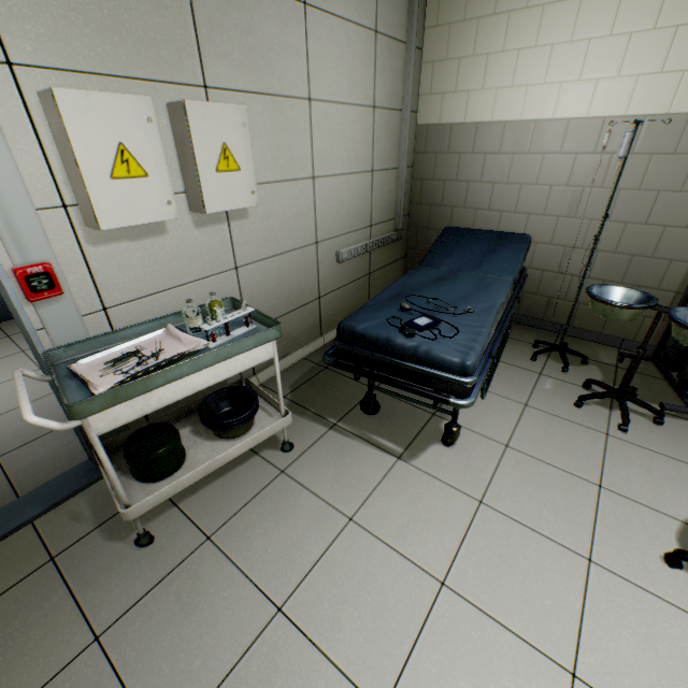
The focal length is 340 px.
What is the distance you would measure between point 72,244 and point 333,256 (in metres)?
1.94

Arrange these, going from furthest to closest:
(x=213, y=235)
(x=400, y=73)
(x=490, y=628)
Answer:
(x=400, y=73), (x=213, y=235), (x=490, y=628)

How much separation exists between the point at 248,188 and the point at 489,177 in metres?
2.47

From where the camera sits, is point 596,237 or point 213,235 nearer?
point 213,235

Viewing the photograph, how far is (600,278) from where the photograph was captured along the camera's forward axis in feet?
10.2

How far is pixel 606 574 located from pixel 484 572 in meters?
0.54

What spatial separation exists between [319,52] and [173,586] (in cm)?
320

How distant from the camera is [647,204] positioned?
2734mm

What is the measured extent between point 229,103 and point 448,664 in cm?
283

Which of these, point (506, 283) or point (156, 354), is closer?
point (156, 354)

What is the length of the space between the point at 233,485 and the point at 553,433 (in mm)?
2055

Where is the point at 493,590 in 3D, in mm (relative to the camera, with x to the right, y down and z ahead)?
(647, 1065, 1484)

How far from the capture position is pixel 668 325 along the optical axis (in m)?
2.76

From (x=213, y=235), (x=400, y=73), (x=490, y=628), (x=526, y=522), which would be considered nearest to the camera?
(x=490, y=628)

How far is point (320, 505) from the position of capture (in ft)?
6.05

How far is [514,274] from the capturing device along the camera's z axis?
2.54 metres

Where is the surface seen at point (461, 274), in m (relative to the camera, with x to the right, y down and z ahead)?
(0.88, -0.52, 2.58)

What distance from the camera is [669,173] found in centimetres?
260

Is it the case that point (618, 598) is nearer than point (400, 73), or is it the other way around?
point (618, 598)

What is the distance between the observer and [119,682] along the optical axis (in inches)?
48.8

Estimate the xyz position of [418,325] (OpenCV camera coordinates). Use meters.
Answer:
(0.40, -0.10, 1.83)

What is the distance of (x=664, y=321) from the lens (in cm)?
296

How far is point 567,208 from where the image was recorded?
3.05 metres
